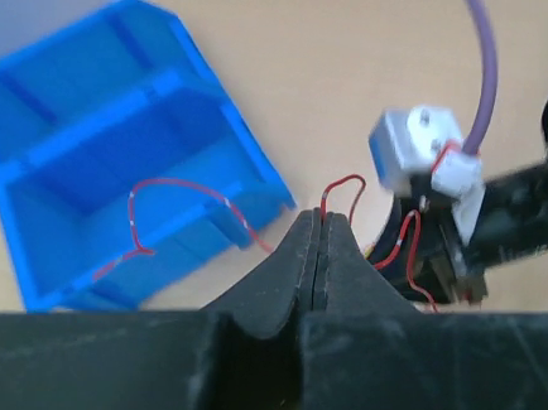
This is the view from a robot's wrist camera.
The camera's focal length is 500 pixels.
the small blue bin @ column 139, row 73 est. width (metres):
0.242
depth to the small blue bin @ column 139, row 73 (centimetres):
63.3
